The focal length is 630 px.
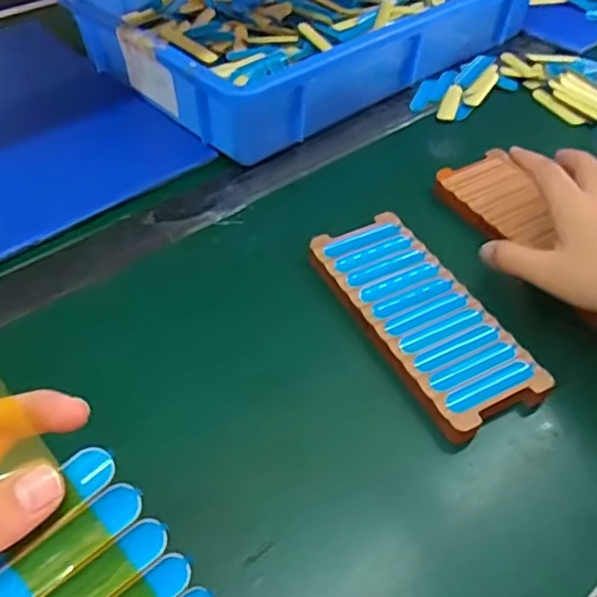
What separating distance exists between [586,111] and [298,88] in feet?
0.938

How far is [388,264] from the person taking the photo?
1.453ft

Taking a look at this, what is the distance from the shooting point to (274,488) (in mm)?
352

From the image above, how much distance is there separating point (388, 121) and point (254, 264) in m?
0.222

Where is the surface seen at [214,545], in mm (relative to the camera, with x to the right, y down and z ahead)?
(-43, 126, 321)

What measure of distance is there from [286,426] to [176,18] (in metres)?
0.472

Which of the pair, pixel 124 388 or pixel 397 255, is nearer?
pixel 124 388

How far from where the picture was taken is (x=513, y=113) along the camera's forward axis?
2.013 ft

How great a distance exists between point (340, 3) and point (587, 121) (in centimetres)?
30.6

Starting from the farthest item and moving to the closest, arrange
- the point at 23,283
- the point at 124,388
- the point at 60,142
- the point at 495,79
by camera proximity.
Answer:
the point at 495,79, the point at 60,142, the point at 23,283, the point at 124,388

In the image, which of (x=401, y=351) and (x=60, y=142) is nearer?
(x=401, y=351)

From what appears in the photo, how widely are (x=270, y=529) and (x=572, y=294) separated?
22.7cm

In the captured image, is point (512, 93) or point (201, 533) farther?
point (512, 93)

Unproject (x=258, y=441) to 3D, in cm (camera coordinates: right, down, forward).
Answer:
(-2.3, 8.4, 37.2)

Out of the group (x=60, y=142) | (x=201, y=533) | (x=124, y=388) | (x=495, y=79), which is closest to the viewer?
(x=201, y=533)

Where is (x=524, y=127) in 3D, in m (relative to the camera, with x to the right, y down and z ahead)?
(0.214, -0.162, 0.597)

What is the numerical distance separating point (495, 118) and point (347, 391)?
34.7cm

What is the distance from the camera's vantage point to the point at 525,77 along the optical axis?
65.0 cm

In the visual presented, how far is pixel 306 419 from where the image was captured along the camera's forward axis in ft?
1.261

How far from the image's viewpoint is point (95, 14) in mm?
604

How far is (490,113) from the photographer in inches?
23.95

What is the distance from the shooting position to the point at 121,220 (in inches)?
19.23

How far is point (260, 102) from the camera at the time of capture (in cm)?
48.8
